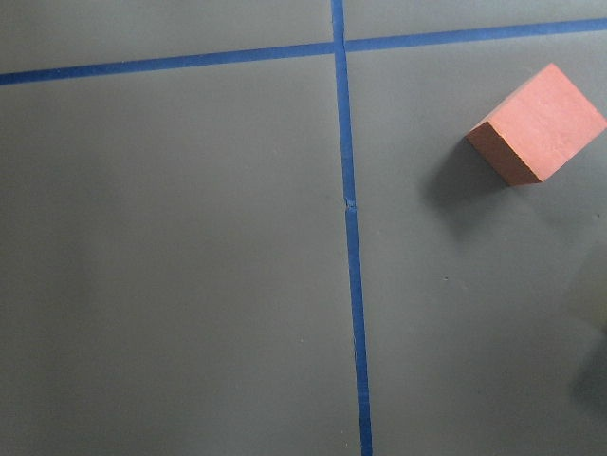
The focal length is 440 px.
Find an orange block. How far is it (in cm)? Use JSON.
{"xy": [546, 121], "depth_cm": 31.1}
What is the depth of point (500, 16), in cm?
36.6
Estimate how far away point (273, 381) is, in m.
0.386
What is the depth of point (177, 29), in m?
0.379
